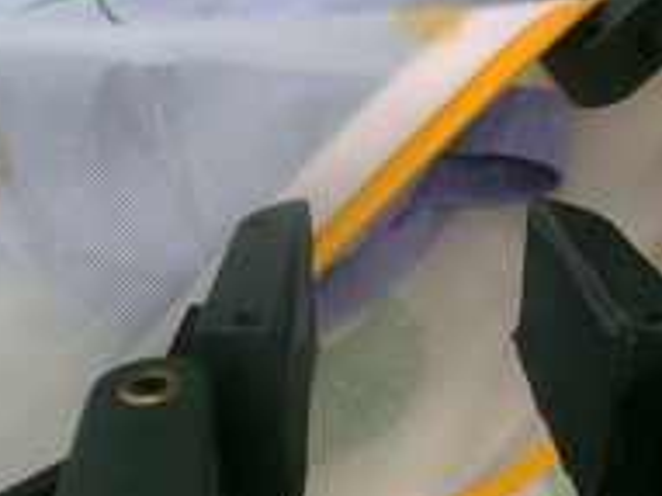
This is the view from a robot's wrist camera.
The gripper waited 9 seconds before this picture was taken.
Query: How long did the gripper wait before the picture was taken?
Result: 9 seconds
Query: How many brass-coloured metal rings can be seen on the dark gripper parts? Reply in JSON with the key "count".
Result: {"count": 1}
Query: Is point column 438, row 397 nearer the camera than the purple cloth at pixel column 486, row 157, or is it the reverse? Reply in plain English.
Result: That's point column 438, row 397.
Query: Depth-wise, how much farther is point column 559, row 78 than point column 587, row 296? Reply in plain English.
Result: By about 86 mm.
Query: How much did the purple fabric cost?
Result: I can't tell the purple fabric's price from the photo.
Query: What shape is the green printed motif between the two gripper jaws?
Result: Like a fan
